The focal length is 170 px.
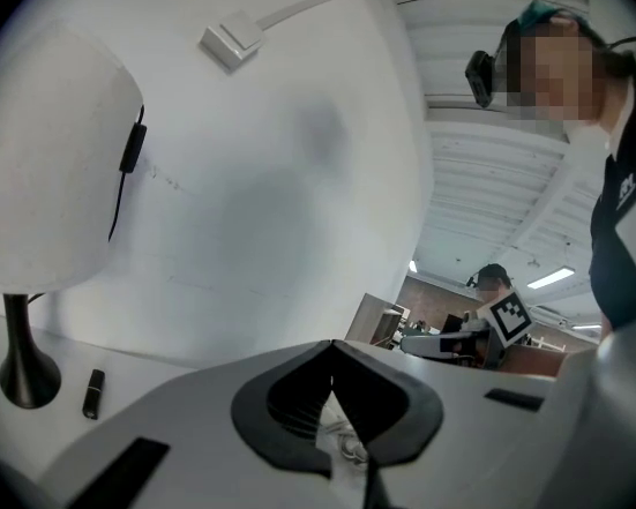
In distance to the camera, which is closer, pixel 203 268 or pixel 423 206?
pixel 203 268

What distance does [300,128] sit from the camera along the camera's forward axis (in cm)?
36.5

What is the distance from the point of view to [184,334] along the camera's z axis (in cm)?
29.1

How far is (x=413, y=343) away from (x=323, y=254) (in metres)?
0.40

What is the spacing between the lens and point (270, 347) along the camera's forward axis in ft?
1.61

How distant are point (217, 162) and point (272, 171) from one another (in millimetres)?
119

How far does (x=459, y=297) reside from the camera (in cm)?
420.5

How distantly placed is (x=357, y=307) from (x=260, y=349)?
1.932ft

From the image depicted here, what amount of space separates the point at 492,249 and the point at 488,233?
1.821 ft

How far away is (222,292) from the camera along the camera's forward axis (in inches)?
13.50

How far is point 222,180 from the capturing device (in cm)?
28.6

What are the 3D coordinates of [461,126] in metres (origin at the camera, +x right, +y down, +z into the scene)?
(1.038, -0.965, 0.876)

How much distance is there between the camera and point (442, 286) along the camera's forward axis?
14.460 ft

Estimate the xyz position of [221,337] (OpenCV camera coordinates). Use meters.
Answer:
(-0.227, 0.191, 0.358)

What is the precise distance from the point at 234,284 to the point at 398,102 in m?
1.07

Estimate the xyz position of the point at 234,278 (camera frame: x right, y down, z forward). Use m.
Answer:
(-0.180, 0.052, 0.359)

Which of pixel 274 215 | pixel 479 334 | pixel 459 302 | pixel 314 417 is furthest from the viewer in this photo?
pixel 459 302

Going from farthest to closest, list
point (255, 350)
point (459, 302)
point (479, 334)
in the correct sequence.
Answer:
1. point (459, 302)
2. point (255, 350)
3. point (479, 334)

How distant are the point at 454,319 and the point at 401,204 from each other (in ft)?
15.89

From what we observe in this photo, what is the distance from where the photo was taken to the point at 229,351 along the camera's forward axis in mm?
380

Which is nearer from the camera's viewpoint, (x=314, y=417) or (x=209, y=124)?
(x=314, y=417)

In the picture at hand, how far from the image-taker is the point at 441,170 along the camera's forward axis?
5.119ft

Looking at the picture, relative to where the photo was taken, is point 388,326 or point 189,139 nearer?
point 189,139
